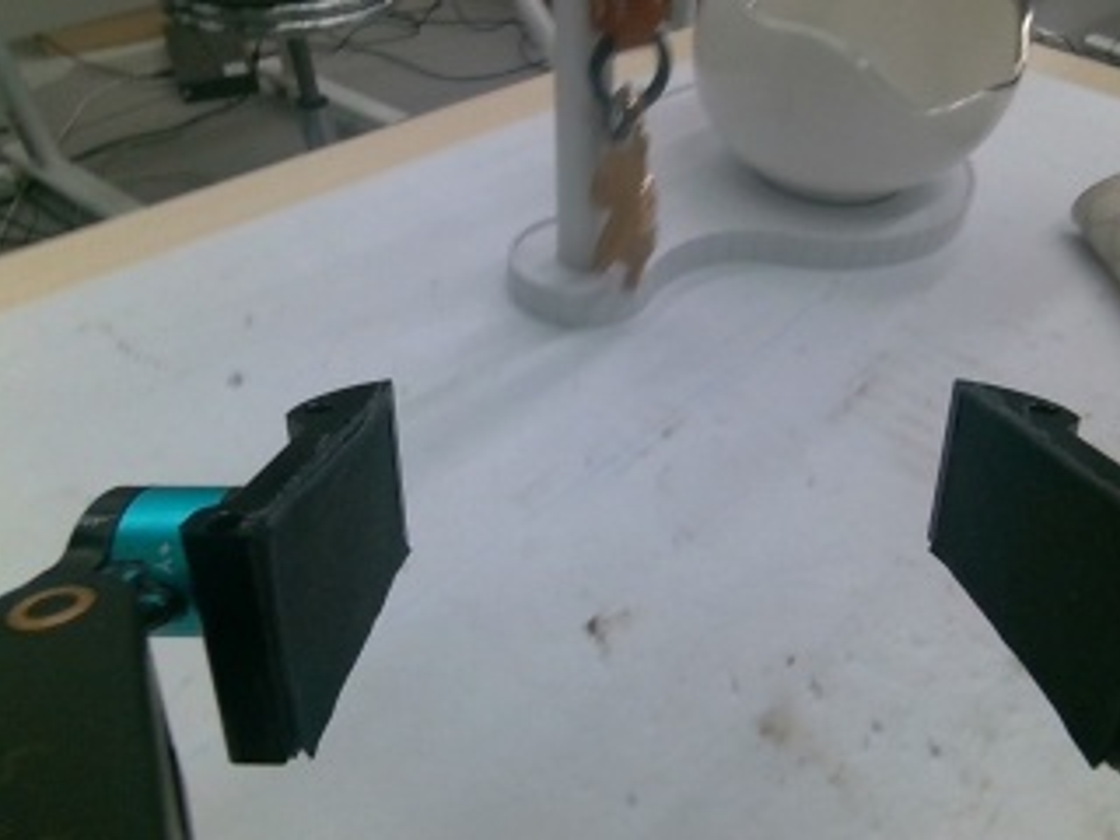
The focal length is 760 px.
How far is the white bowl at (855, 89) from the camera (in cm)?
29.9
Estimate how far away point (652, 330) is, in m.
0.288
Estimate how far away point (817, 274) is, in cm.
31.9
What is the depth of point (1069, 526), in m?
0.081
